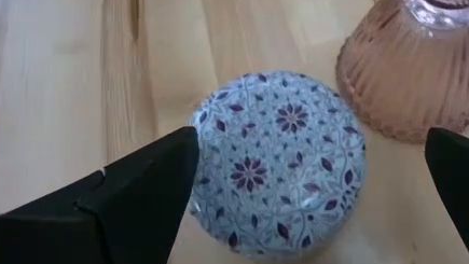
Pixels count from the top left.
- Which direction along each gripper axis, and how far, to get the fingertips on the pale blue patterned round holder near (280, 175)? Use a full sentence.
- Relative to the gripper's fingertips, the pale blue patterned round holder is positioned 1.1cm to the left, 0.9cm down and 0.6cm back.
